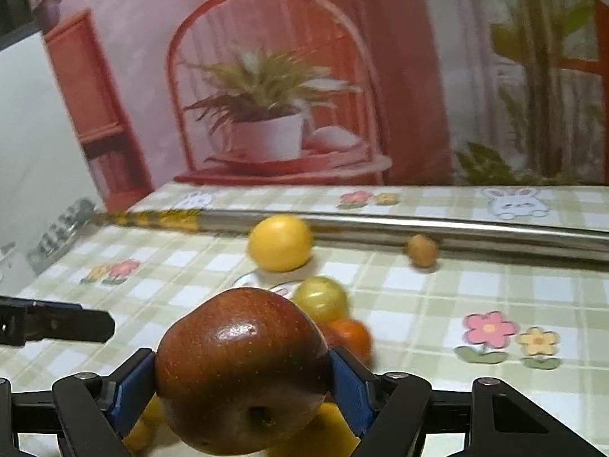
Vertical direction of the yellow fruit located at (281, 242) from the dark apple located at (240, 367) in the frame: up
the depth move for the yellow fruit located at (281, 242) to reach the dark apple, relative to the camera, is closer
